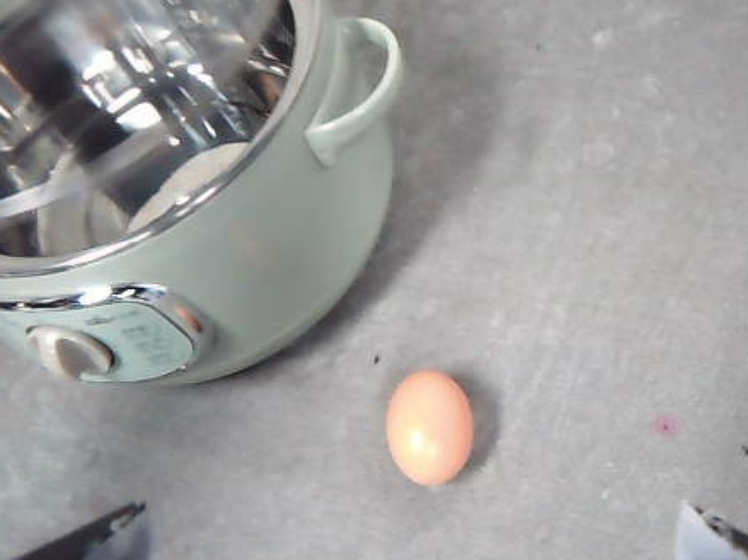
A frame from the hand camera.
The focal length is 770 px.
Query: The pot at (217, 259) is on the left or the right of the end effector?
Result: left
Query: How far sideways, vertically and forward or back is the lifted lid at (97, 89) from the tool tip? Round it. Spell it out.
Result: twenty centimetres to the left, seven centimetres up, thirty-seven centimetres forward
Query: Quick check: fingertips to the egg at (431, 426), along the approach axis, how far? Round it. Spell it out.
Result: twenty-two centimetres
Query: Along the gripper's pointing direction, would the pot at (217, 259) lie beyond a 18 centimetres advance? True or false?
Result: true
